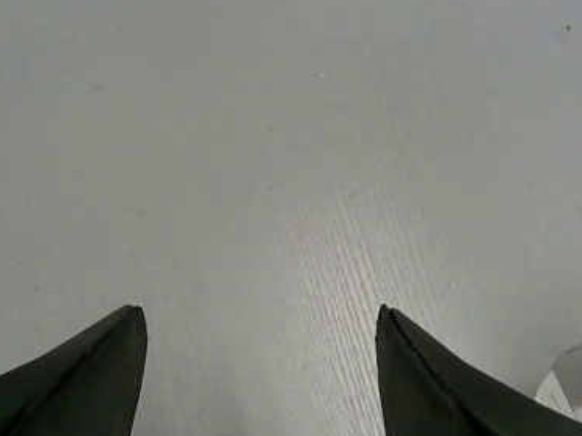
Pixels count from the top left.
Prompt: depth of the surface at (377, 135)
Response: Somewhere near 0.413 meters.

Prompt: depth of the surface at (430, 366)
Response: Somewhere near 0.105 meters.

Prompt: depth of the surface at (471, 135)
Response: Somewhere near 0.413 meters.

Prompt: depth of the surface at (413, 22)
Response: Somewhere near 0.443 meters.

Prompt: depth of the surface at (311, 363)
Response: Somewhere near 0.362 meters.

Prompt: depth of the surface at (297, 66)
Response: Somewhere near 0.431 meters.

